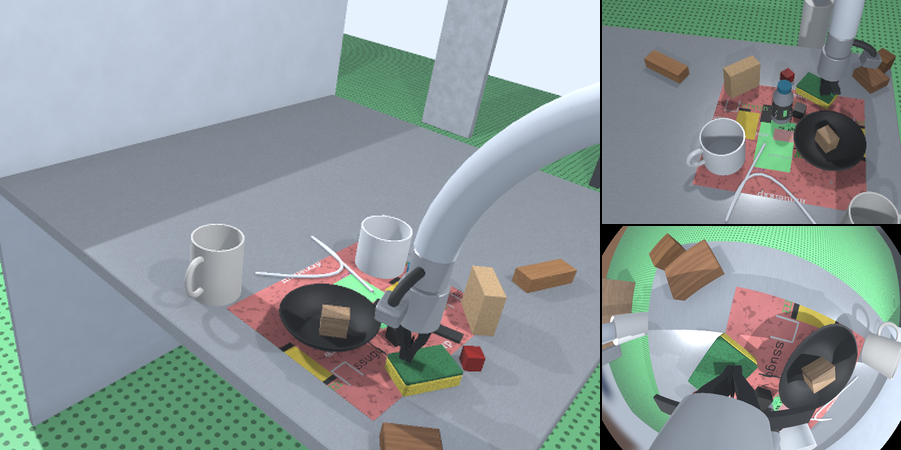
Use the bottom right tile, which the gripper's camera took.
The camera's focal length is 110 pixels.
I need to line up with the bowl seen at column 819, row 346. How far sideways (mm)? 124 millimetres right
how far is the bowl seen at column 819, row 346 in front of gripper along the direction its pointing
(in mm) 30 millimetres
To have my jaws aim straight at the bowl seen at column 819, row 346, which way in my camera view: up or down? up
